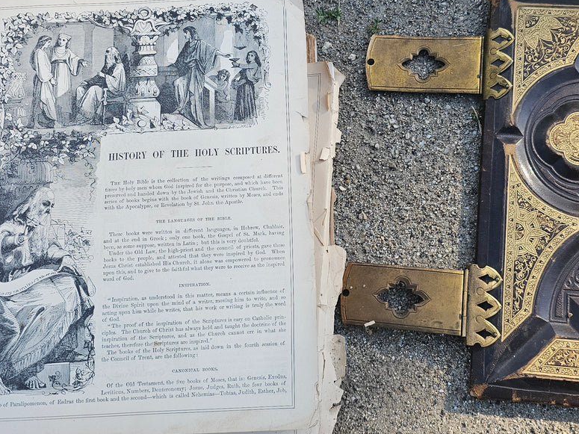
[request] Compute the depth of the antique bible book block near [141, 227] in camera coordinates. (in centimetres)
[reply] ~51.1 cm.
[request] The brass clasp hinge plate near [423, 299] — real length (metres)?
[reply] ~0.114 m.
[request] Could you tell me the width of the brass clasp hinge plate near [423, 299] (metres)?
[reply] ~0.044 m.
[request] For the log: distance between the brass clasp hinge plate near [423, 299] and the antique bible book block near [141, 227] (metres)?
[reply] ~0.209 m.
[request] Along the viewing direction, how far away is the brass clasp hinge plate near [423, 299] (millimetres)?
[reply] ~522 mm.
